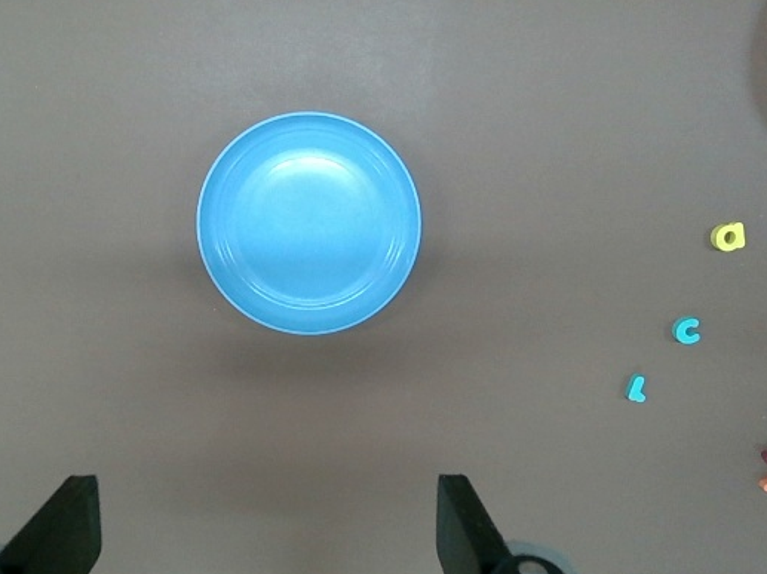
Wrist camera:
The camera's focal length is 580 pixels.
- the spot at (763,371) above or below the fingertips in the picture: Above.
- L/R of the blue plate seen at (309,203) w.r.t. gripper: Right.
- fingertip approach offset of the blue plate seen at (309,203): 37 centimetres.
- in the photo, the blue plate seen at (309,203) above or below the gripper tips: Above.
